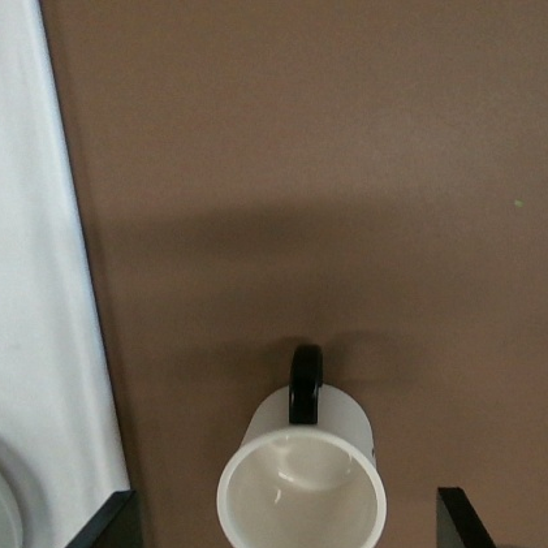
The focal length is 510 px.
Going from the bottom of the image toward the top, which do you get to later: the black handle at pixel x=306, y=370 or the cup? the black handle
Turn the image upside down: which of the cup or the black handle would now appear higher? the cup
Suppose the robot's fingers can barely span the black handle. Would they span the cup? no
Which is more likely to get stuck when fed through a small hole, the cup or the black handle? the cup
